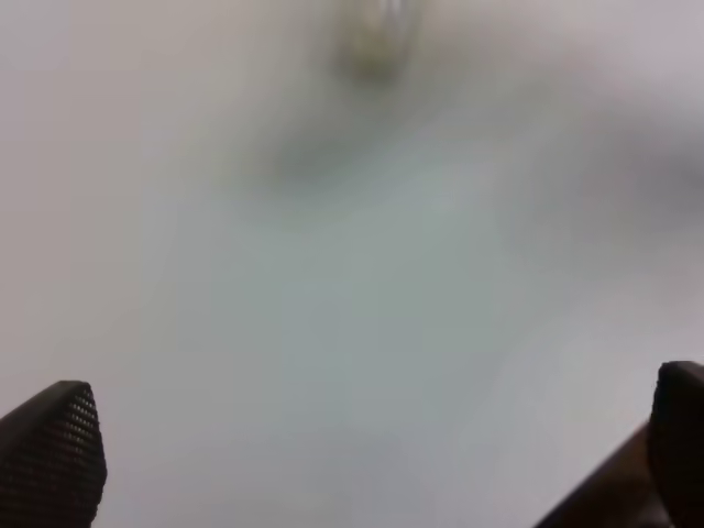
Is pixel [384, 304] nearer than 80 cm to the camera or not? (Y/N)
Y
Pixel [275, 59] — depth? Round it. Reply in plain English.
48 cm.
Compute the depth of pixel [443, 350] in camera coordinates. Round it. Reply in plain English.
I'd estimate 39 cm.
Give the depth of pixel [469, 206] relative to the camera. Round it. Reply in plain English.
Looks like 43 cm.
Compare pixel [334, 187] with pixel [250, 419]: which one is closer to the camera? Reply in plain English.
Looks like pixel [250, 419].
